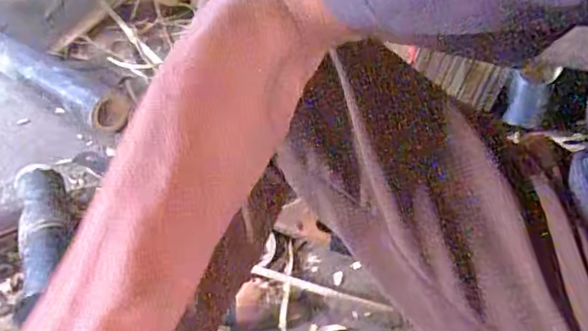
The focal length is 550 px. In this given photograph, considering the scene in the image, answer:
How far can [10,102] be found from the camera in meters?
1.030

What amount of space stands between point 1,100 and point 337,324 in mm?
775

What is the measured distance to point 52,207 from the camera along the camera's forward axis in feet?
2.518

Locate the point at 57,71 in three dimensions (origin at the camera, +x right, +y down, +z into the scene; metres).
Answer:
(-0.452, -0.180, 1.015)

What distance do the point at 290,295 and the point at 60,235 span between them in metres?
0.320

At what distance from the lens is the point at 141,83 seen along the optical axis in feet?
3.531

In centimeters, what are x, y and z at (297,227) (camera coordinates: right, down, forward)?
(0.4, 8.6, 78.6)

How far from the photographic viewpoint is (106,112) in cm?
95.6

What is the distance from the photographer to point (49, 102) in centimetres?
100.3

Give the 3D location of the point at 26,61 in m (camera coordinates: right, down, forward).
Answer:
(-0.523, -0.204, 1.035)

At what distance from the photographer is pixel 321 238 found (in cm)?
77.5

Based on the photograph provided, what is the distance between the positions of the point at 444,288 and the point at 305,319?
0.316 meters

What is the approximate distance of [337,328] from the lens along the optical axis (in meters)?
0.702

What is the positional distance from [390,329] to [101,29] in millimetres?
900

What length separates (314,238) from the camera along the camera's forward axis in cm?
78.0

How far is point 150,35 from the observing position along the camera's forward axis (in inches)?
47.36

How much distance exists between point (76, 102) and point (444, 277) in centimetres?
77.3
